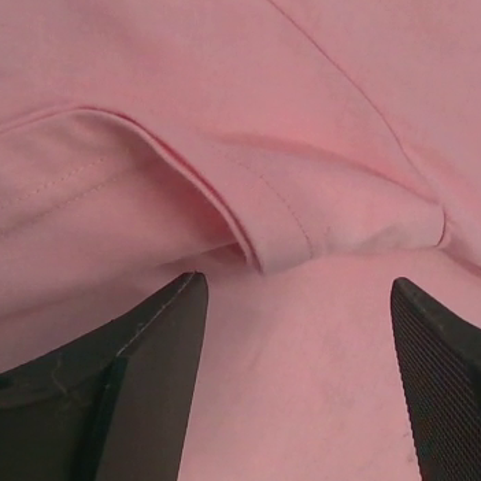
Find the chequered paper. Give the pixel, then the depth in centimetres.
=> chequered paper not visible
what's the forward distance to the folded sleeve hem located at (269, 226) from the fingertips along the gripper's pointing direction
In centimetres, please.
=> 1.5
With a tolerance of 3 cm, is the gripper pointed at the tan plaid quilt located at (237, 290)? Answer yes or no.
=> no tan plaid quilt in this image
